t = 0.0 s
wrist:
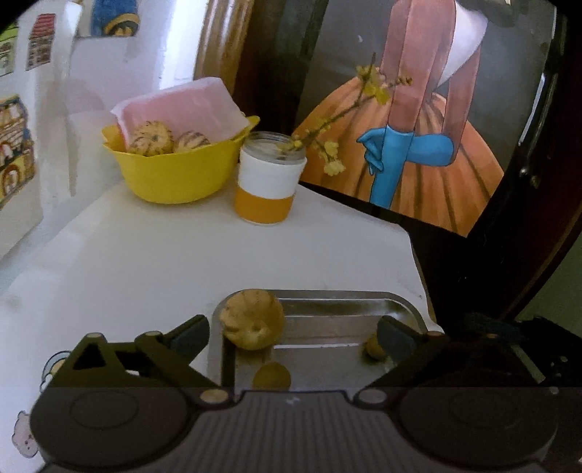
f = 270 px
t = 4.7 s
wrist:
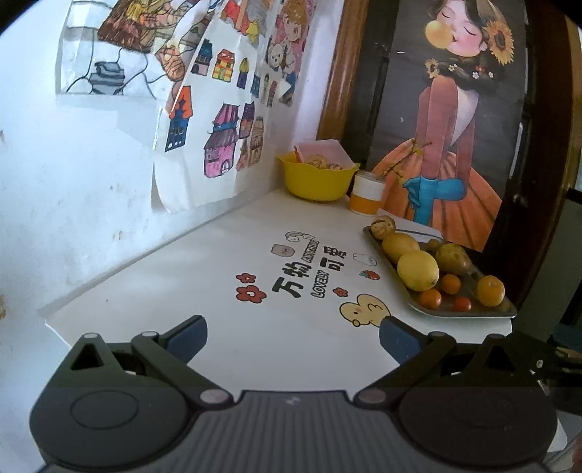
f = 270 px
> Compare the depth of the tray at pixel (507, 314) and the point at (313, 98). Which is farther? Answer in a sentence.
My answer is the point at (313, 98).
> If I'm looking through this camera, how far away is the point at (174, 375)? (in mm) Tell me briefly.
65 mm.
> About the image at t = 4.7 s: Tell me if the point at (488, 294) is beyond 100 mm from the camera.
yes
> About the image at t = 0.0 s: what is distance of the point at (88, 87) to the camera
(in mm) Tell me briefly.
Roughly 214 mm.
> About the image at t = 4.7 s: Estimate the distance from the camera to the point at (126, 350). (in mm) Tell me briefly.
Around 77 mm.
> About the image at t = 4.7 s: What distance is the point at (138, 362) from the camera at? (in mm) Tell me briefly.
75 mm.
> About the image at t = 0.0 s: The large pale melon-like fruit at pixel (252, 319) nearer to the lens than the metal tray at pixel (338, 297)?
yes
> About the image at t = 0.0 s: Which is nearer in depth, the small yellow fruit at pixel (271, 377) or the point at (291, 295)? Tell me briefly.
Going with the small yellow fruit at pixel (271, 377).
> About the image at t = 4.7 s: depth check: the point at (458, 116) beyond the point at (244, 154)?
yes
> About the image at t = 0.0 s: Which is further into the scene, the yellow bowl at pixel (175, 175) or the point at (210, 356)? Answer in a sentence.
The yellow bowl at pixel (175, 175) is further.
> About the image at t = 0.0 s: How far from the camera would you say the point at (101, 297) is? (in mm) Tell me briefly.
Roughly 207 mm.
